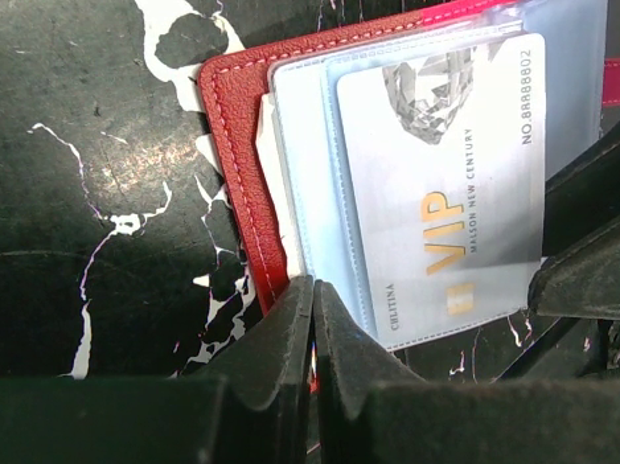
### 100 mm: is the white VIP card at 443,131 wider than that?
no

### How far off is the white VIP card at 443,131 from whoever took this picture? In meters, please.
0.132

